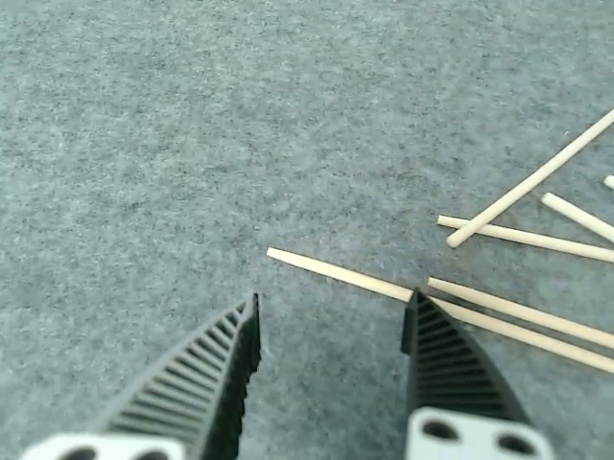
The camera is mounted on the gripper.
The grey carpet at (193, 115) and the long chopstick at (336, 271) differ in depth, and the closer of them is the long chopstick.
In this image, the depth of the spot at (92, 204) is roughly 20.7 cm.
In this image, the depth of the spot at (45, 136) is roughly 22.2 cm.
From the viewpoint of this photo, the spot at (149, 307) is 18.8 cm away.
Measured point to point, the long chopstick at (336, 271) and the grey carpet at (193, 115) are 11.2 cm apart.
The z-distance from the camera to the spot at (271, 372) is 17.9 cm.
